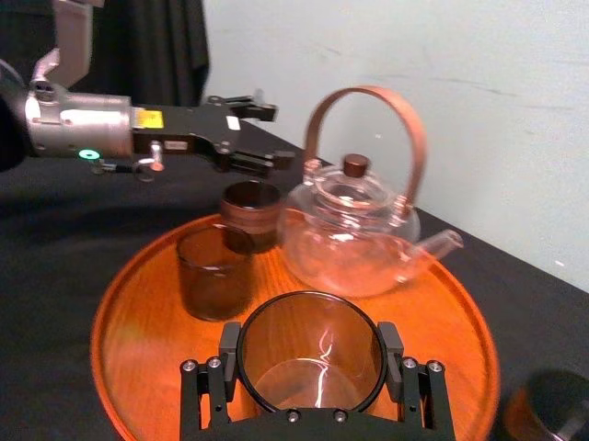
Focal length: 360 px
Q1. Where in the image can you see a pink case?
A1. pink case not found

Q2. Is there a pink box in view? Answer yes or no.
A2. no

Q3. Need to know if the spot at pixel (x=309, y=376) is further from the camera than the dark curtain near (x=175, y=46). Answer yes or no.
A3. no

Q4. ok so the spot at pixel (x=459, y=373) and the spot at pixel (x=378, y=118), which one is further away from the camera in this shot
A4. the spot at pixel (x=378, y=118)

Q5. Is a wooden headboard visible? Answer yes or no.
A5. no

